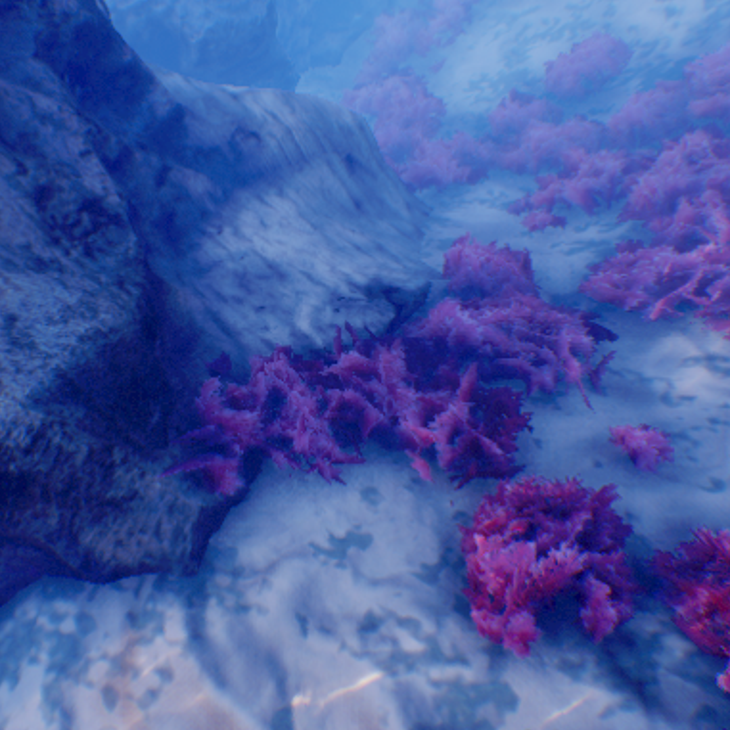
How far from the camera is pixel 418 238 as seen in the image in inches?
331

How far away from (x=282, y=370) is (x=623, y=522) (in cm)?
278

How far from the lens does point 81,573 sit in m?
4.45

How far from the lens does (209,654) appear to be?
4104 millimetres

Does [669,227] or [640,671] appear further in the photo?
[669,227]

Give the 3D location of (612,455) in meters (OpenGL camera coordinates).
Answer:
(1.93, -0.70, -5.23)

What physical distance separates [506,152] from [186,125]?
5.92 meters

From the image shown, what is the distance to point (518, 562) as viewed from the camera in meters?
3.75

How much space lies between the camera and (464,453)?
16.1 ft

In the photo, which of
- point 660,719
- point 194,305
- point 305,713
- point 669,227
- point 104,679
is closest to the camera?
point 660,719

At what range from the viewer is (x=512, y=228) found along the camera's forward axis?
8.74 m

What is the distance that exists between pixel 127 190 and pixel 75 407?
2.86 metres

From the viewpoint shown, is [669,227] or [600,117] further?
[600,117]

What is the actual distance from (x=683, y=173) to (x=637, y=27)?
5.74 m

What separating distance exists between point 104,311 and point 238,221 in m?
3.30

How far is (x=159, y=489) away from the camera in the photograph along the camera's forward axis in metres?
4.32

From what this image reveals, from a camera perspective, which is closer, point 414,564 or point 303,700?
point 303,700

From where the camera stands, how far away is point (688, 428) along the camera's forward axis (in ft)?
17.6

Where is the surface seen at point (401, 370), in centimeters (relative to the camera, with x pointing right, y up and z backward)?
(29, -3, -553)

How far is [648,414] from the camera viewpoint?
5.57 meters

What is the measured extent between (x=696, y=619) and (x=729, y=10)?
1043 centimetres

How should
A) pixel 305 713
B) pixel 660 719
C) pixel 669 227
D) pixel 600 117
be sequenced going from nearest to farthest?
pixel 660 719
pixel 305 713
pixel 669 227
pixel 600 117

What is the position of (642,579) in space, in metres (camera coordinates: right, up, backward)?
(1.74, -1.35, -4.26)
